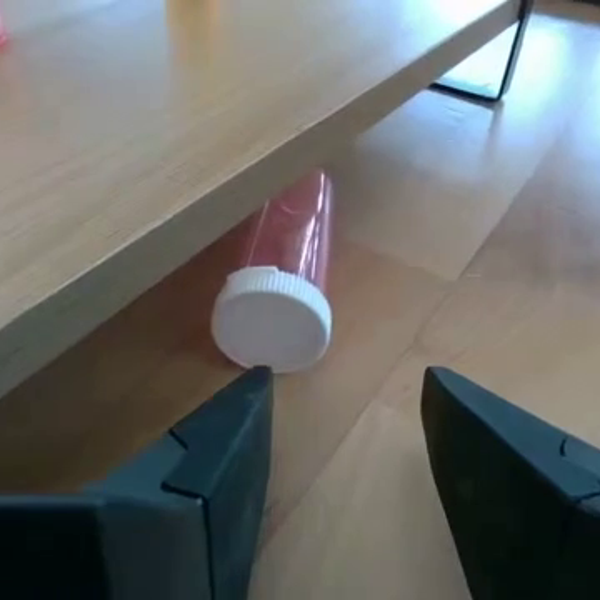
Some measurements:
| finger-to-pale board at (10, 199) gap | 8 centimetres. |
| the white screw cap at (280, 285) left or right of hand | Left. |
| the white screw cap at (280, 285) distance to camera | 12 centimetres. |
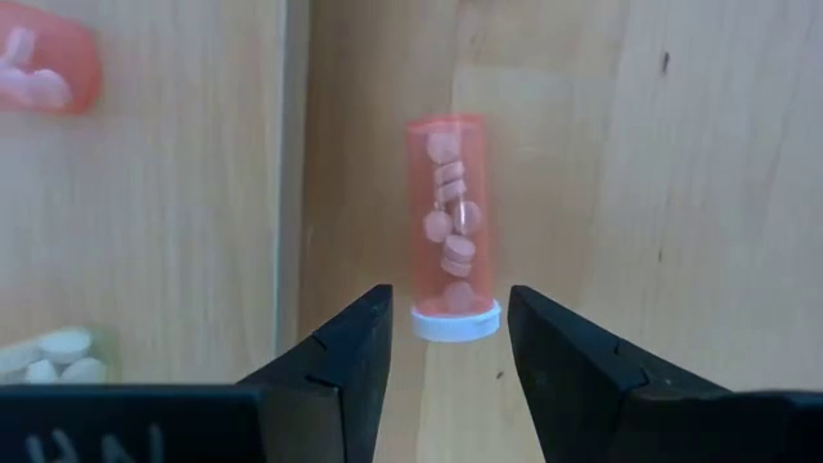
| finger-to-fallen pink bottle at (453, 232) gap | 3 centimetres. |
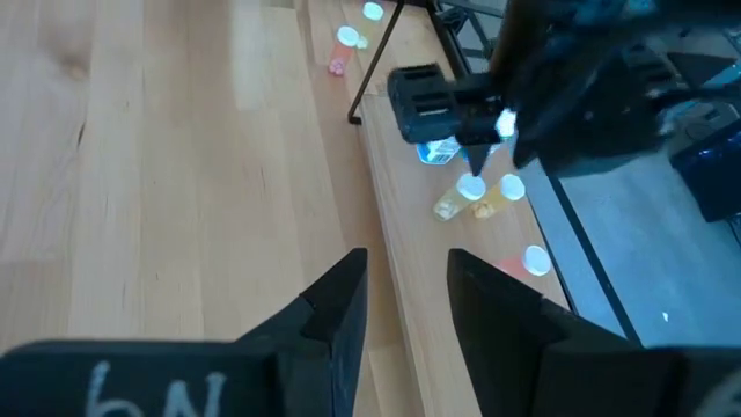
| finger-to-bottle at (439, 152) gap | 31 centimetres. |
